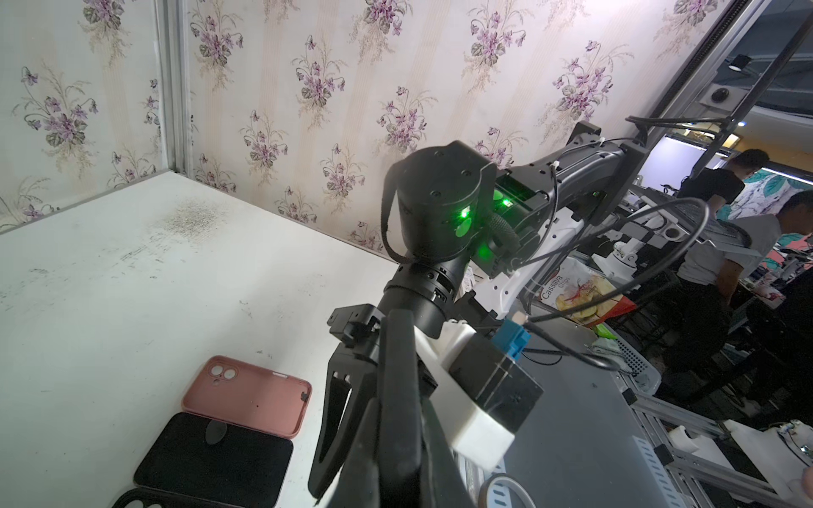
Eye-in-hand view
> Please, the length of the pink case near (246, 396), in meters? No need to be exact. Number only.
0.15
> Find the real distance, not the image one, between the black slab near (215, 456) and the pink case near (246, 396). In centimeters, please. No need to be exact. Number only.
7
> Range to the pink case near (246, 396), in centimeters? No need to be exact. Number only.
39
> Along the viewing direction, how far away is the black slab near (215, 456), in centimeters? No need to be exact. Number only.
33
